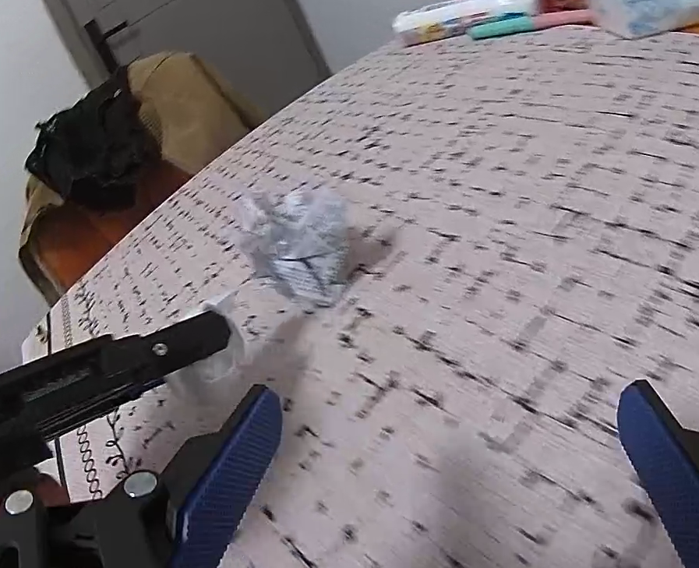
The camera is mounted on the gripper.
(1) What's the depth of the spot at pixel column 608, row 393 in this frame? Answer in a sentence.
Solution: The spot at pixel column 608, row 393 sits 16.3 cm from the camera.
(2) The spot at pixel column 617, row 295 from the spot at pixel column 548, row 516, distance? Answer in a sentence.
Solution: distance from the spot at pixel column 617, row 295 to the spot at pixel column 548, row 516 is roughly 10.6 cm
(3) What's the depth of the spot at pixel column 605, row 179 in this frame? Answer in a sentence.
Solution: The camera depth at the spot at pixel column 605, row 179 is 24.6 cm.
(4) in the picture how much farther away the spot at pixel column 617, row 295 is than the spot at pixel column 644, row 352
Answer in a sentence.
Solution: Seen from the camera, the spot at pixel column 617, row 295 lies further off than the spot at pixel column 644, row 352 by about 2.5 cm.
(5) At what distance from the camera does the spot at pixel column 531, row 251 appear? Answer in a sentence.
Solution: The spot at pixel column 531, row 251 sits 23.5 cm from the camera.
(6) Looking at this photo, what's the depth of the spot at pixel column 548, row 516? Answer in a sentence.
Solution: In this image, the depth of the spot at pixel column 548, row 516 is roughly 14.3 cm.
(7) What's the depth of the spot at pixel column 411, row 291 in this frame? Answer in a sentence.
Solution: The camera is separated from the spot at pixel column 411, row 291 by 25.7 cm.
